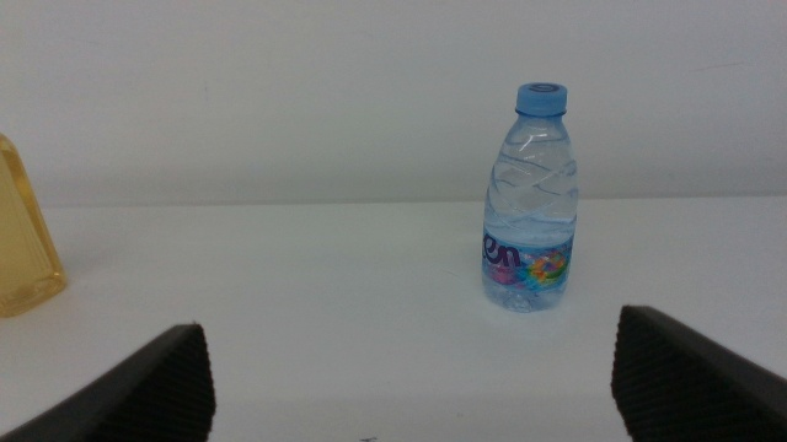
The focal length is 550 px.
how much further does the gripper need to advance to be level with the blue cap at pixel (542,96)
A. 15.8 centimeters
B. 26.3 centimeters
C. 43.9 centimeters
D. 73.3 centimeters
B
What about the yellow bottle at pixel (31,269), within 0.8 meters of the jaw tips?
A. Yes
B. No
A
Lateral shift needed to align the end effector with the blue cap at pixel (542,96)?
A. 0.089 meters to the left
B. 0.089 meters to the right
B
